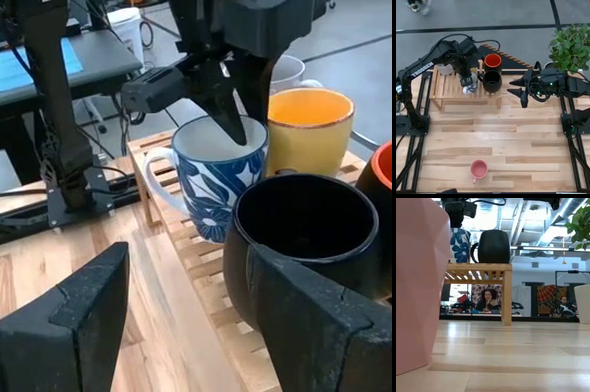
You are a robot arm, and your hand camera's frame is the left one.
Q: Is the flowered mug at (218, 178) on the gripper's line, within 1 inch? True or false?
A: False.
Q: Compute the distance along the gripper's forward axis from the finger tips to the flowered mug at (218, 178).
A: It's 7.3 inches.
